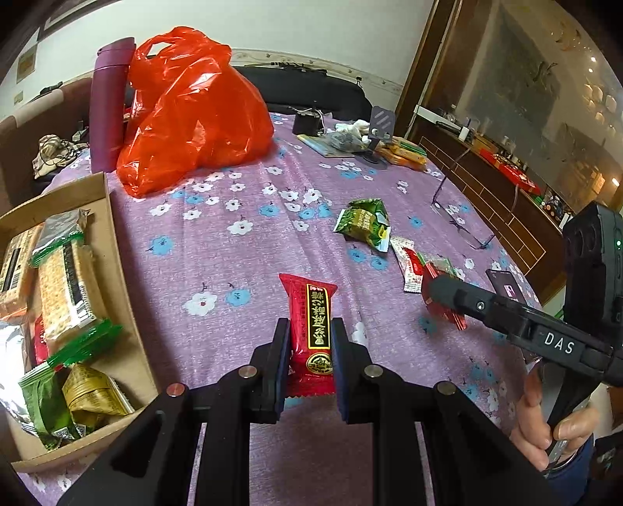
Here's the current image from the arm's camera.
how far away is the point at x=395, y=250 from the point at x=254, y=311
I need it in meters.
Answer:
0.172 m.
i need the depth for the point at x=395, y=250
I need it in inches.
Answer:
10.4 in.
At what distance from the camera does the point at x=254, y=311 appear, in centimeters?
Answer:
18.4 cm.
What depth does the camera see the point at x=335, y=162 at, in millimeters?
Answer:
416 mm.
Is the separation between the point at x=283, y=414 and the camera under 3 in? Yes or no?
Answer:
No.
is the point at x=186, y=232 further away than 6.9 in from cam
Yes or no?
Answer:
Yes.
